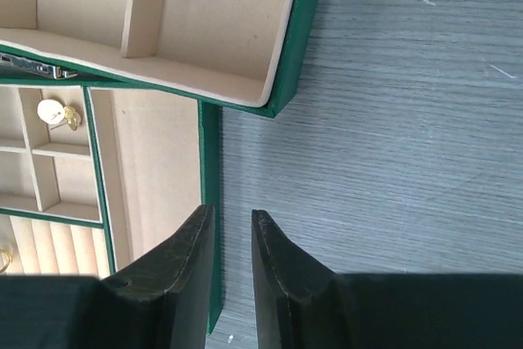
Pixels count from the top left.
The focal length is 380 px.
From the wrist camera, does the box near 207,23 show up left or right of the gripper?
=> left
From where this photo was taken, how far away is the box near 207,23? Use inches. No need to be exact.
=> ~7 in
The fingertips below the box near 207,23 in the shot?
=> yes
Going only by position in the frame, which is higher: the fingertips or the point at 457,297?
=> the fingertips
